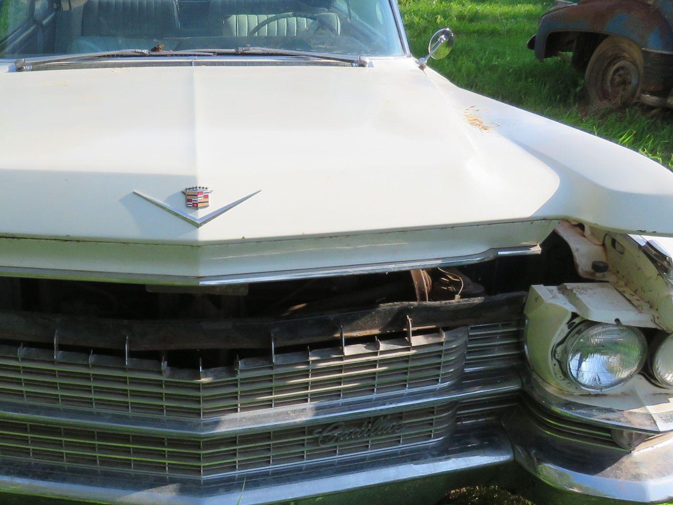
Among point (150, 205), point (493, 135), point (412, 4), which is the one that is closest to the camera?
point (150, 205)

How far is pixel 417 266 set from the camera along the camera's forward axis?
1.64m

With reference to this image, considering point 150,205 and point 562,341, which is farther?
point 562,341

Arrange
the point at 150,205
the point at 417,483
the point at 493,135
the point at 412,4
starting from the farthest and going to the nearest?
the point at 412,4, the point at 493,135, the point at 417,483, the point at 150,205

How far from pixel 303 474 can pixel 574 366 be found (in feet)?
2.10

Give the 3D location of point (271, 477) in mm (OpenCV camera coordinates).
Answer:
(-148, 500, 1680)

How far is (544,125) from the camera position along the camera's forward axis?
234 cm

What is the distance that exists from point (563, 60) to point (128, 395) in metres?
7.54

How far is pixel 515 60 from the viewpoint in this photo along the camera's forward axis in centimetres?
813

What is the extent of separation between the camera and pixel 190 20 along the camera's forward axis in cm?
262

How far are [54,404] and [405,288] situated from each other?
91 centimetres

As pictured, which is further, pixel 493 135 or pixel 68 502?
pixel 493 135

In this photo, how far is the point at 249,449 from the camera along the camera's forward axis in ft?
5.44

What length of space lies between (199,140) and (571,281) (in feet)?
3.38

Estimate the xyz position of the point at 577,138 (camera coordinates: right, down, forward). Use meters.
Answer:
(0.64, -0.31, 2.19)

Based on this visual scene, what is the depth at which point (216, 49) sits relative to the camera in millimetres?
2472

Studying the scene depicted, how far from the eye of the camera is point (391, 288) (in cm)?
194

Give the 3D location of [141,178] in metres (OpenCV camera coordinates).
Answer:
(-0.39, -0.15, 1.49)

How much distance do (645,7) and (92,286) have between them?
5.55 metres

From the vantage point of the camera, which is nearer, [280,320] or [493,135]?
[280,320]

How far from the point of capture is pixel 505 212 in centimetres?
168

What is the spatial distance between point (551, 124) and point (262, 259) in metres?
1.22

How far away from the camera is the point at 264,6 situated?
2750 millimetres
